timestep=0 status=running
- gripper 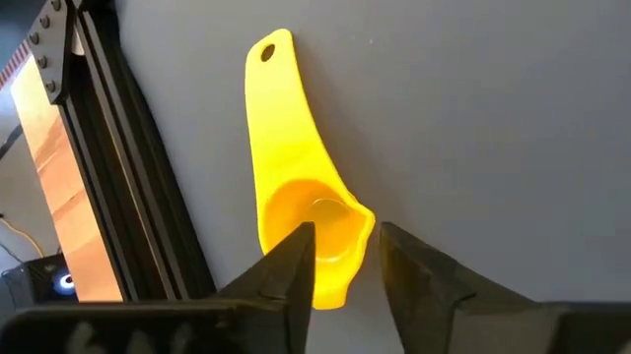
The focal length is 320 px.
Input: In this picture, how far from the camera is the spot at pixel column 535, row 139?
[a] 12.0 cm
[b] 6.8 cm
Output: [a] 12.0 cm
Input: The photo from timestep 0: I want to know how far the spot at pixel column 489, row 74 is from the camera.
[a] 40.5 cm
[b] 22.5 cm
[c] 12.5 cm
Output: [c] 12.5 cm
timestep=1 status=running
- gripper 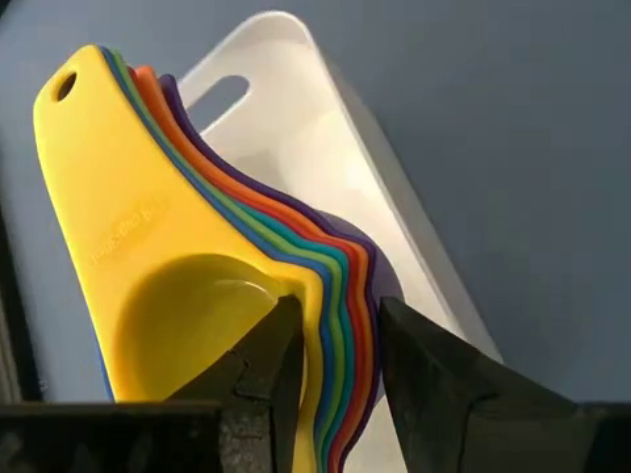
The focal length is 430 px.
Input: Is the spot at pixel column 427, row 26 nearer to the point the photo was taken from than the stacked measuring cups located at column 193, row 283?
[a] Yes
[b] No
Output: [b] No
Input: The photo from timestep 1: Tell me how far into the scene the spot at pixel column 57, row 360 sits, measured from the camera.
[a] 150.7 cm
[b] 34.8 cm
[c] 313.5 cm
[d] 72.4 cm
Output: [b] 34.8 cm
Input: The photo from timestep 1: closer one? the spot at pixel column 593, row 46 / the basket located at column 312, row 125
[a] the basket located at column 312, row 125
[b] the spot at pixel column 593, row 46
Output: [b] the spot at pixel column 593, row 46
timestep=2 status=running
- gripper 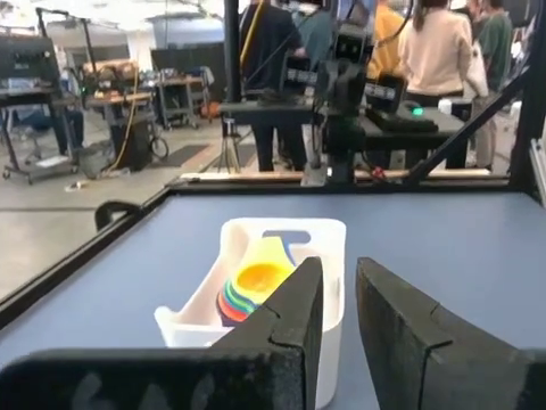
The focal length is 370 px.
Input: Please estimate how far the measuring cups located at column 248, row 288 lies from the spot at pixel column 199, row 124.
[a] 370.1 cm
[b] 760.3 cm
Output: [b] 760.3 cm
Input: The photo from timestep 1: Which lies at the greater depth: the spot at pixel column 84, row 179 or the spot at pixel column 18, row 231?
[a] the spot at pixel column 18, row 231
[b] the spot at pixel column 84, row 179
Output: [a] the spot at pixel column 18, row 231
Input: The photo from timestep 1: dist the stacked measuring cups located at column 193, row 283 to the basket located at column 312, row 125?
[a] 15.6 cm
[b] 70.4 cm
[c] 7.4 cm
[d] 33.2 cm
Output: [a] 15.6 cm
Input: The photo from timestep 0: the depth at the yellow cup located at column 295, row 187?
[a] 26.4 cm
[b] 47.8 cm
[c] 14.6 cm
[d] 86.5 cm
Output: [c] 14.6 cm
